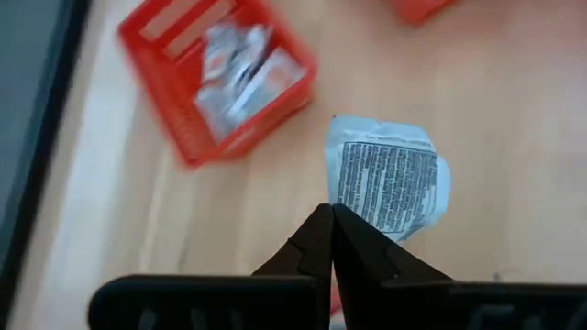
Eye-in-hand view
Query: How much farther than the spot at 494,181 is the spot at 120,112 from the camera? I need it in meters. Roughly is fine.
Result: Estimated 0.10 m.
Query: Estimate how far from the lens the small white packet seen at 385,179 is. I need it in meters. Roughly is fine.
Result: Around 0.11 m.
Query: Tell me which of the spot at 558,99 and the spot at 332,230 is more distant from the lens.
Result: Farther: the spot at 558,99
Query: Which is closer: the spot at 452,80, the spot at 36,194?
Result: the spot at 452,80
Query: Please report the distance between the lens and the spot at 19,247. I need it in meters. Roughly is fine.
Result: I'd say 0.31 m.
